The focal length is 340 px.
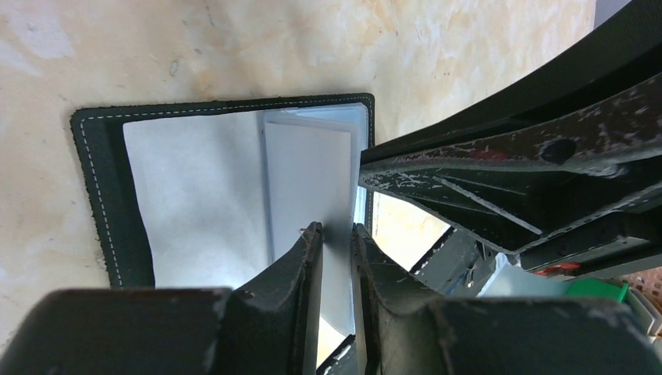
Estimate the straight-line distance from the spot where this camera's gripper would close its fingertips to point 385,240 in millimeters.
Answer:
123

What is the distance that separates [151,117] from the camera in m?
0.14

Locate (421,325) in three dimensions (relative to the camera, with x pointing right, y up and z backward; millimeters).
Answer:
(9, -15, -37)

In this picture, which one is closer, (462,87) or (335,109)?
(335,109)

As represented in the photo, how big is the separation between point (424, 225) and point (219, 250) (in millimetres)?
183

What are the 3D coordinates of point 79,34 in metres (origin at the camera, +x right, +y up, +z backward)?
(-0.093, 0.055, -0.120)

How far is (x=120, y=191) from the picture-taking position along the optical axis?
139 mm

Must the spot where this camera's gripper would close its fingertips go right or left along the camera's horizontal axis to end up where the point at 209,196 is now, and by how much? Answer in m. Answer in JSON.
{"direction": "left", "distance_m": 0.062}

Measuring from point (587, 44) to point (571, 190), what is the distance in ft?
0.16

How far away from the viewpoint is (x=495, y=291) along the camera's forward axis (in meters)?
0.43

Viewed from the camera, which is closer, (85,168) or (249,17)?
(85,168)

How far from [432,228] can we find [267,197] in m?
0.18

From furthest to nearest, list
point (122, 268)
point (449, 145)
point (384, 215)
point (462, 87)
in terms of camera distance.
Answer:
point (462, 87)
point (384, 215)
point (122, 268)
point (449, 145)

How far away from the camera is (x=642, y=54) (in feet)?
0.30

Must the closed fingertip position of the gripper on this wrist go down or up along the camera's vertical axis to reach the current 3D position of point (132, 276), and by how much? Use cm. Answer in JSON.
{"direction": "down", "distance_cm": 2.1}

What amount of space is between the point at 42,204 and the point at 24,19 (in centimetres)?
6.4

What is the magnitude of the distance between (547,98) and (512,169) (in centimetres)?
2.5

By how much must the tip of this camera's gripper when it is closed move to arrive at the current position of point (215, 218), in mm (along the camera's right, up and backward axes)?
(-61, 4, -21)

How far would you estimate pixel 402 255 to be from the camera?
28.5 cm

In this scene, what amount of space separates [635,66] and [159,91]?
16.4 cm

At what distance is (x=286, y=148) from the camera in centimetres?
16.0

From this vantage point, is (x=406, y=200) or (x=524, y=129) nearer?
(x=524, y=129)

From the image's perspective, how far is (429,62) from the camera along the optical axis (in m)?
0.25

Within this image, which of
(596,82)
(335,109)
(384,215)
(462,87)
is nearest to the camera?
(596,82)

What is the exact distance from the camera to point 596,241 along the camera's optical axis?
113 mm

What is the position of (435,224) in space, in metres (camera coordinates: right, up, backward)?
(0.091, -0.034, -0.307)

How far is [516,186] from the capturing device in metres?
0.13
